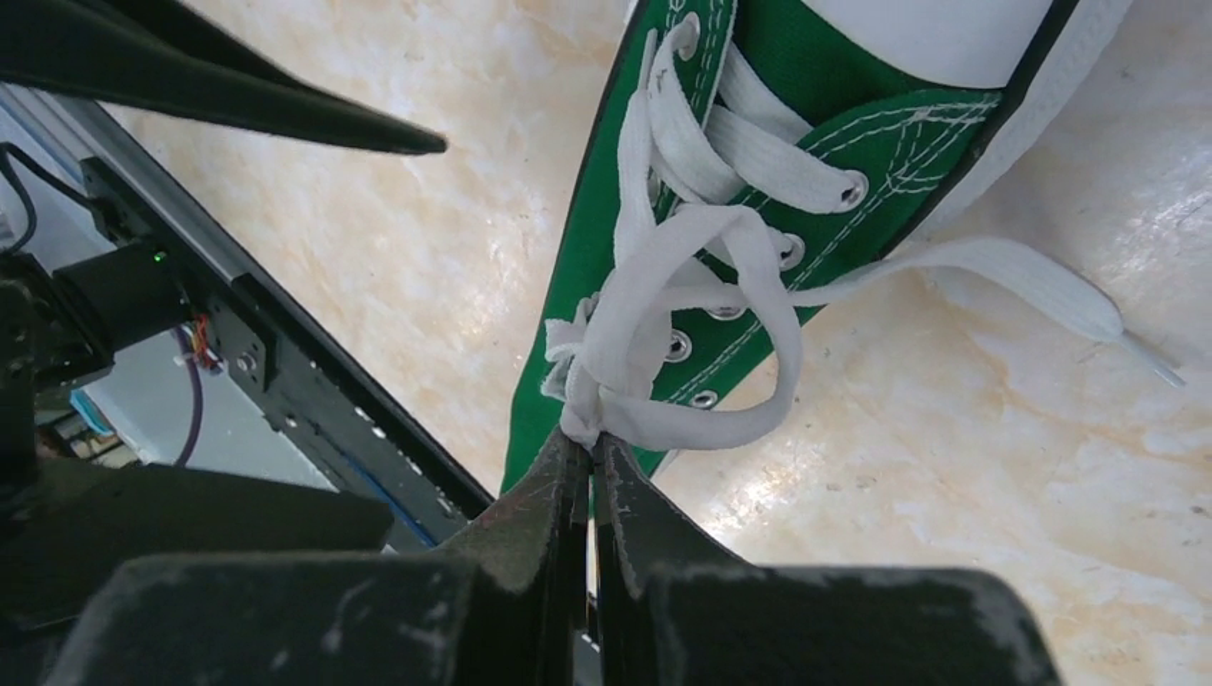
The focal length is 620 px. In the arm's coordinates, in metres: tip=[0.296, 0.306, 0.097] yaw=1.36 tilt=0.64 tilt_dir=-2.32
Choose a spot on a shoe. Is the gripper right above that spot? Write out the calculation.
Shoe: pixel (813, 122)
Where the gripper would land: (724, 300)
Gap right in the picture ≈ 0.031 m
Gap up in the picture ≈ 0.069 m
Picture right, in the arm's axes = (cos(yaw), sin(yaw)) = (cos(1.36), sin(1.36)) = (0.209, 0.978)
Picture up, in the arm's axes = (-sin(yaw), cos(yaw)) = (-0.978, 0.209)
Move = gap right * picture right + gap up * picture up = 0.031 * (0.209, 0.978) + 0.069 * (-0.978, 0.209) = (-0.061, 0.045) m
Goal = tip + move = (0.296, 0.306) + (-0.061, 0.045) = (0.235, 0.351) m
Distance to move = sqrt((-0.061)^2 + 0.045^2) = 0.076 m
Lined up (within 0.02 m)? 0.076 >= 0.02, so no
